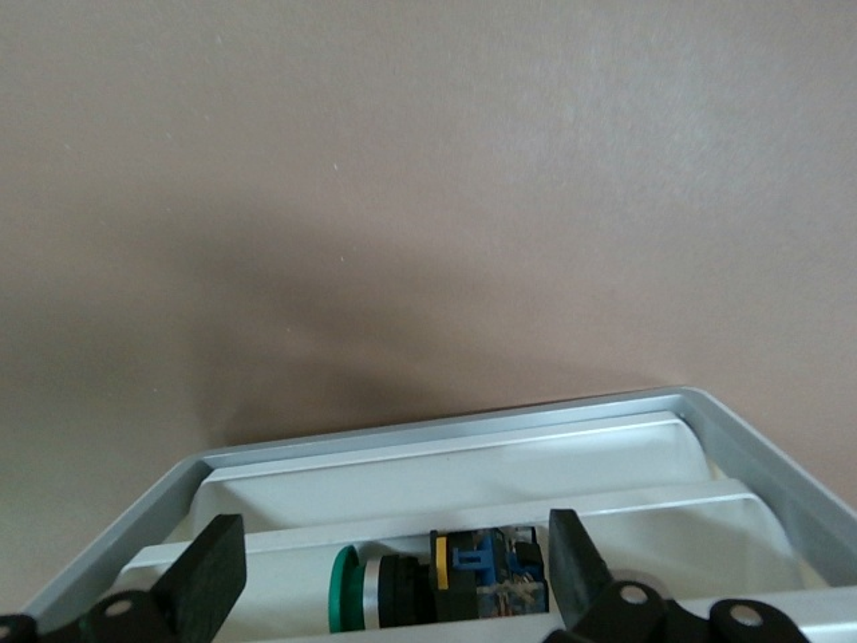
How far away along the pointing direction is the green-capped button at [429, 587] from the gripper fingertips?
15 mm from the fingertips.
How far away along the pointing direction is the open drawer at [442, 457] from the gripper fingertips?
106 mm from the fingertips.
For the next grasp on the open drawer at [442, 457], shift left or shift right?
It's right for the open drawer at [442, 457].
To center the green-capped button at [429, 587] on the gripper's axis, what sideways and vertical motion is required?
The gripper should go 9 mm right and 31 mm down.
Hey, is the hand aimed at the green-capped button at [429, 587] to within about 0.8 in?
no
